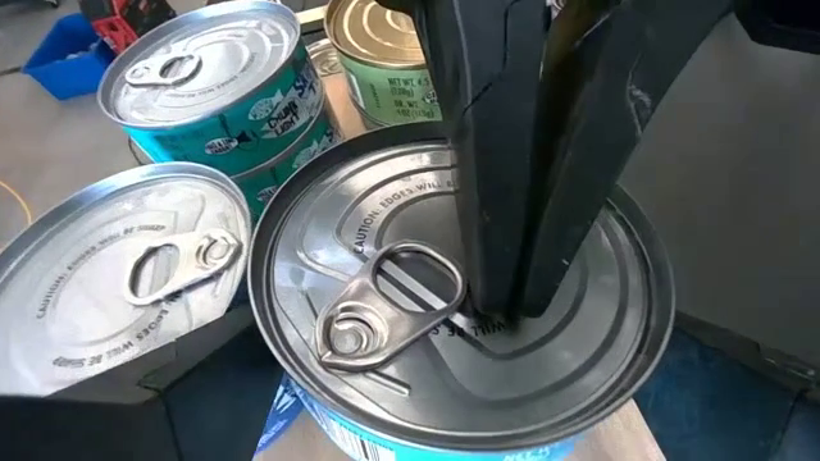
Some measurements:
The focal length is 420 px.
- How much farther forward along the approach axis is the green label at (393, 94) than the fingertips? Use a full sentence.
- Counting only the direction the gripper points, the green label at (393, 94) is ahead of the jaw tips by 2.5 inches.
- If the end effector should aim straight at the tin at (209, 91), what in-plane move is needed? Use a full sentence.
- Lining up the fingers on the tin at (209, 91) means moving them 3.5 inches to the left and 2.1 inches up.
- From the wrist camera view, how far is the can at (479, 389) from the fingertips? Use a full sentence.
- The distance separating the can at (479, 389) from the fingertips is 1.5 inches.
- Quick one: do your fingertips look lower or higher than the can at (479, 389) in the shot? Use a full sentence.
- In the shot, the fingertips appear higher than the can at (479, 389).
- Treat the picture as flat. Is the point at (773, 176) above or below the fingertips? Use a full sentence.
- In the picture, the point at (773, 176) is above the fingertips.
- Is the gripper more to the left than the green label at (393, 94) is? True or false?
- false
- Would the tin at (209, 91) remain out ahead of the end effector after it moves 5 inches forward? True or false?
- false
